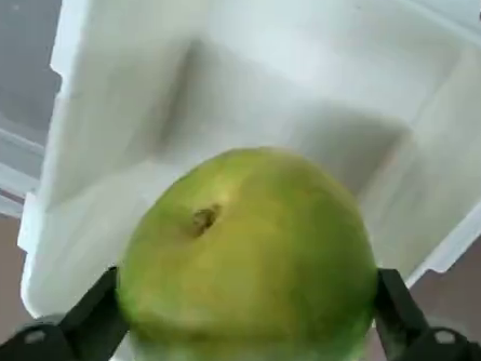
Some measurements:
Looking at this wrist-camera photo, should the end effector go up or down to be pointed right at the white plastic box located at (286, 78)?
Answer: up
The white plastic box located at (286, 78) — how far ahead of the fingertips along the approach axis, in m? Just the number.
Answer: 0.092
State the lateral offset of the white plastic box located at (286, 78) with respect to the gripper tips. [m] Just the number. Positive means right.
Answer: +0.011
Do you know how far the fingertips are from the green apple located at (252, 272), in m? Just the number.
Answer: 0.048
